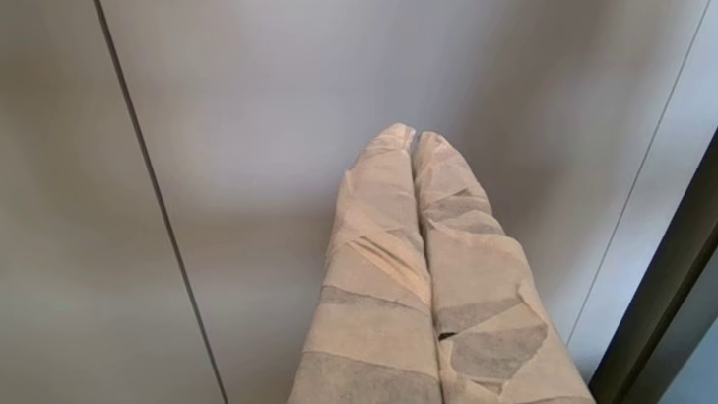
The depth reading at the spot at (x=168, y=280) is 0.61 m.
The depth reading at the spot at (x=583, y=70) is 0.53 m.
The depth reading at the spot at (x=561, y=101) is 0.55 m.
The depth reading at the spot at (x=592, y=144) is 0.60 m.
